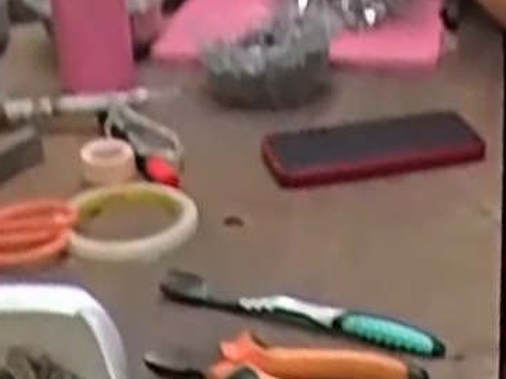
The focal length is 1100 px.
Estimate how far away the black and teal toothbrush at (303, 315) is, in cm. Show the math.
Opposite edges: (160, 280), (446, 347)
Actual size across the line of sight ≈ 17.7 cm
Size in the image = √((446 - 160)² + (347 - 280)²) = 294 px
Depth = focal length × actual size / size in the image = 1100 × 17.7 / 294 = 66.2 cm
